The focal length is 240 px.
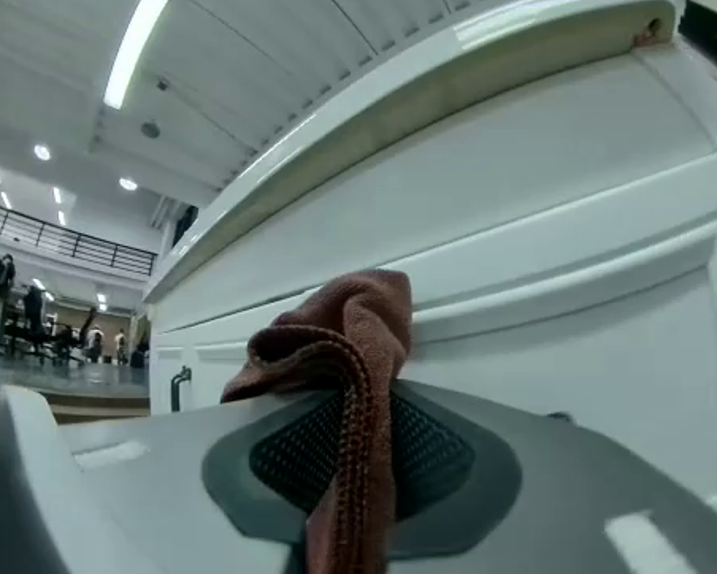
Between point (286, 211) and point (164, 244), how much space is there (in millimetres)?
5308

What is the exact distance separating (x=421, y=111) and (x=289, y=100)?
2718mm

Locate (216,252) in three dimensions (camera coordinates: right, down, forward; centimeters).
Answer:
(-20.8, -4.6, 32.2)

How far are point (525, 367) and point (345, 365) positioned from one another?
0.089 meters

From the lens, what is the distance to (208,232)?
0.274 meters

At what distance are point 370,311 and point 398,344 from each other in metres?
0.020

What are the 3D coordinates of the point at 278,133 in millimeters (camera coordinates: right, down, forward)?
(-954, -1739, 2382)

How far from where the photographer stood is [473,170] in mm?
125

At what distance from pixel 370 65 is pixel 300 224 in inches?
93.70

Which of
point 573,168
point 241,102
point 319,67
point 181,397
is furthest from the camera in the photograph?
point 241,102

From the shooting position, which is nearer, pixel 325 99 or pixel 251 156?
pixel 325 99

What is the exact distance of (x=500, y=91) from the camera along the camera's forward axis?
114mm

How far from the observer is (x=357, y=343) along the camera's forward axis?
0.100 metres

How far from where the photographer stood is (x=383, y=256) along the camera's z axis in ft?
0.510

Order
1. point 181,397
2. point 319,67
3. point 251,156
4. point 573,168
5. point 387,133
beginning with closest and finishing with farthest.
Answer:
1. point 573,168
2. point 387,133
3. point 181,397
4. point 319,67
5. point 251,156

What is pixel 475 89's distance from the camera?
11.7cm

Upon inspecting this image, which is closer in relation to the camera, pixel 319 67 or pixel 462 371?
pixel 462 371

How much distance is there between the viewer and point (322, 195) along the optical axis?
7.98 inches

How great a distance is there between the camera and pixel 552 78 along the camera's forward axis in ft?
0.306

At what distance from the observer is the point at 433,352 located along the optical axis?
13.1cm

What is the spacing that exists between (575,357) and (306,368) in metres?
0.123

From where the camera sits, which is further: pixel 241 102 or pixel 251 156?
pixel 251 156

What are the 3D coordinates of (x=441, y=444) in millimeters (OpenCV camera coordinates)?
(26, 52, 68)
